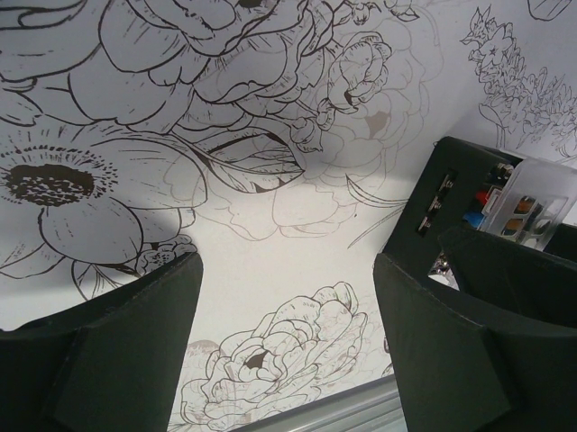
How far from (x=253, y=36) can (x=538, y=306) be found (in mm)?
146

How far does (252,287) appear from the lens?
180 millimetres

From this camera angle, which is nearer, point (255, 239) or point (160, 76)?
point (160, 76)

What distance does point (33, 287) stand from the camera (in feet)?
0.413

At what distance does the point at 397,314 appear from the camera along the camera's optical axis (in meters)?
0.116

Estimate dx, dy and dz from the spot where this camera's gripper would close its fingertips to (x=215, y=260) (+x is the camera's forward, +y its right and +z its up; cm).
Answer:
(0.9, -2.7, -0.2)

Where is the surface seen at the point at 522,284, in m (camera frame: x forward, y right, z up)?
(0.142, 0.095, -0.027)

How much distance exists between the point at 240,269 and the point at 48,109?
0.100m

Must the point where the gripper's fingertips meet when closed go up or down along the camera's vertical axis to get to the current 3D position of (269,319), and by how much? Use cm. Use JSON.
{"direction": "down", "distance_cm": 4.0}

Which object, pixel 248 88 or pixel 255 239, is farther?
pixel 255 239

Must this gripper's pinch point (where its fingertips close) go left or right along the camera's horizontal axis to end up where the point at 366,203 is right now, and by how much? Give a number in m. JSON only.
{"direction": "right", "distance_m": 0.047}

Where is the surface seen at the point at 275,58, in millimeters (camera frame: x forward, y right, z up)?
(123, -5, 56)

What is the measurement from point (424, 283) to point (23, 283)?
135 mm

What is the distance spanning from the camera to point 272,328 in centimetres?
20.6

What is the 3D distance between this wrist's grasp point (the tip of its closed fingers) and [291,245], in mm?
28

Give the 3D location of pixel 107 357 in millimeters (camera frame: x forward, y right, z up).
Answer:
(75, -39, -30)

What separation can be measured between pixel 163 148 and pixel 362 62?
84 millimetres

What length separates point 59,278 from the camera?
129mm

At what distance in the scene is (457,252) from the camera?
169mm

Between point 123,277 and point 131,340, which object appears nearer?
point 131,340

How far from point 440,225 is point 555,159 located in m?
0.150

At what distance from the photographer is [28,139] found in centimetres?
10.2

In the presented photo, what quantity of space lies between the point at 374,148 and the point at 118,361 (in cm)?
13.6

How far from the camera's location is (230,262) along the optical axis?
0.537 feet

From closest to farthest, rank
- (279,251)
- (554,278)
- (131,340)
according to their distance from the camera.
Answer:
(131,340)
(554,278)
(279,251)

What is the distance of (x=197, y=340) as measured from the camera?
181 millimetres

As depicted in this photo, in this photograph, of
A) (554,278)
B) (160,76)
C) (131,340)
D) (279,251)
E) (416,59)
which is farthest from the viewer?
(279,251)
